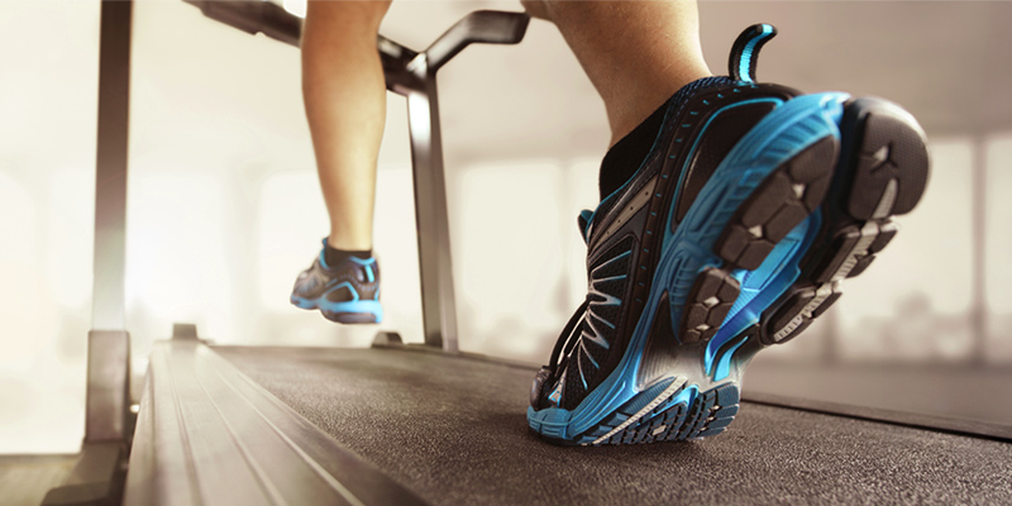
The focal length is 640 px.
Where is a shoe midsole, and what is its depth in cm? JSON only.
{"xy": [698, 244], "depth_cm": 33.9}
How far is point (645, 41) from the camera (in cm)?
46.1
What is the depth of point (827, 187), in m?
0.31
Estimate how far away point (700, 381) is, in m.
0.39
